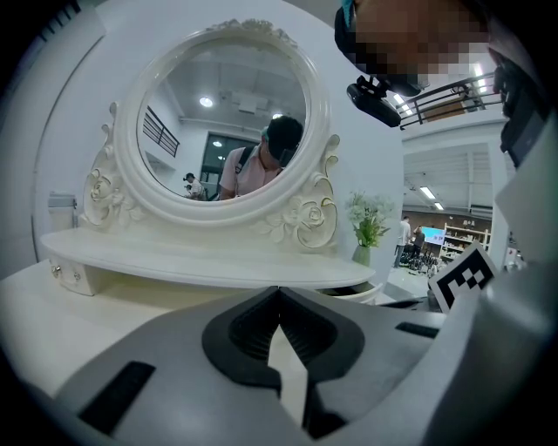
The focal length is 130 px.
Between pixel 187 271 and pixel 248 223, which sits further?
pixel 248 223

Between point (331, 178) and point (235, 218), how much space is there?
0.884ft

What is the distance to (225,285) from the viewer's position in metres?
0.156

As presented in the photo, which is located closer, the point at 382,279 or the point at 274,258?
the point at 274,258

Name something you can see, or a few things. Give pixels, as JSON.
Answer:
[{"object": "oval mirror", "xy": [223, 130]}]

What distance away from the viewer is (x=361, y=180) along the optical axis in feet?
1.313

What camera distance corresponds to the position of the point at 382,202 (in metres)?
0.253

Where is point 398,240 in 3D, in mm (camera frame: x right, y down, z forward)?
(686, 105, 594)

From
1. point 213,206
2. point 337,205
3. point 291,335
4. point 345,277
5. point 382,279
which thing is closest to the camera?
point 291,335

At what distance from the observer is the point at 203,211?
0.230 m

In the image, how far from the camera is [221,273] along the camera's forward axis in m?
0.167

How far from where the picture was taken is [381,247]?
51.8 centimetres

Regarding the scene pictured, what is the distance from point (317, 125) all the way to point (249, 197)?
0.255 meters

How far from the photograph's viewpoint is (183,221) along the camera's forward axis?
8.73 inches

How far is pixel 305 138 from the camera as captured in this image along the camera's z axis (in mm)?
285

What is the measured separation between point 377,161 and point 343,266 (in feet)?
1.529

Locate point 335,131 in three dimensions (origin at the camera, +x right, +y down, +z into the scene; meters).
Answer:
(0.178, -0.282, 0.340)

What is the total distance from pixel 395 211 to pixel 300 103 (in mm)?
387
